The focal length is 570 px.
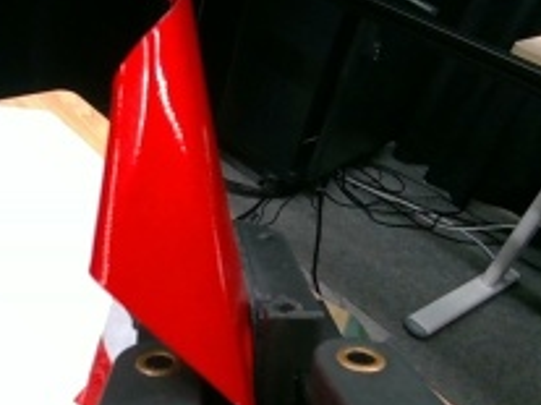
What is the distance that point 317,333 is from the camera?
8.1 cm

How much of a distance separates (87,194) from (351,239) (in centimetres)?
135.8

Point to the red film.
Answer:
(176,231)

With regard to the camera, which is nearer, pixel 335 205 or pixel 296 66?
pixel 296 66

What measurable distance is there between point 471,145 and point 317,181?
0.558 meters

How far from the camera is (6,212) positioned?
1.675ft

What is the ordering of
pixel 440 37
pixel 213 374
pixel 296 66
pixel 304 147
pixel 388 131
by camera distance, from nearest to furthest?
pixel 213 374, pixel 440 37, pixel 296 66, pixel 304 147, pixel 388 131

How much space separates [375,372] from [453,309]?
165.9 centimetres

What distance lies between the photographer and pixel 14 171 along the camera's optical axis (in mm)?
566

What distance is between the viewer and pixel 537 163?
80.04 inches

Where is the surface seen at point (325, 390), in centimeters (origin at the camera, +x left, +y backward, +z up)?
(-0.6, -7.0, -2.3)

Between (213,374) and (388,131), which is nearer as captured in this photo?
(213,374)

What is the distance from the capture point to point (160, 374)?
0.069 m

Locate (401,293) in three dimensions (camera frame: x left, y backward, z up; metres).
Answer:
(-0.363, -1.691, -0.263)

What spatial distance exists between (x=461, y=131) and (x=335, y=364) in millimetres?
2172

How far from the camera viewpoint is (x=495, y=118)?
201.5 cm

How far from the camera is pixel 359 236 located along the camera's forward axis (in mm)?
1868

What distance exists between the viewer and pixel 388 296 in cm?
166.7
